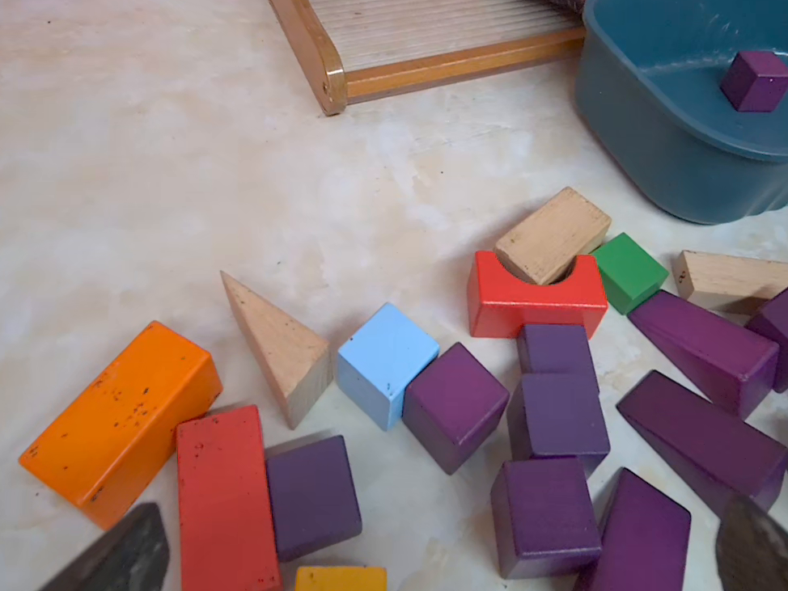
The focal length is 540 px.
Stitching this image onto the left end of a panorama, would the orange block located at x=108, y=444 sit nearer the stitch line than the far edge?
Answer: no
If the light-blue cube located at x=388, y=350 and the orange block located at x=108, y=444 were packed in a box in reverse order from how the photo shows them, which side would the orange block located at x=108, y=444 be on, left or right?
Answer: right
